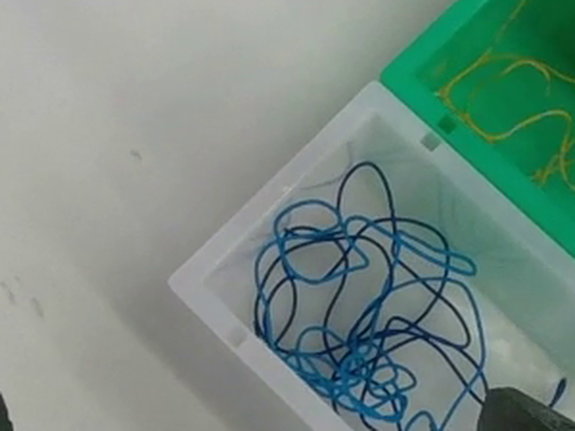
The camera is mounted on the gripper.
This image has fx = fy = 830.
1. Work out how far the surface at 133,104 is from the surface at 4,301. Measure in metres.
Roughly 0.118 metres
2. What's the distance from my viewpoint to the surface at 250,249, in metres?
Roughly 0.349 metres
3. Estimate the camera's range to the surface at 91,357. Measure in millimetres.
Roughly 391 millimetres
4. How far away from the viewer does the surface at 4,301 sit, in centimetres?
Roughly 39.6 centimetres
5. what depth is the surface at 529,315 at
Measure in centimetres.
Roughly 37.6 centimetres
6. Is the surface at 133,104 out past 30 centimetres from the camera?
Yes
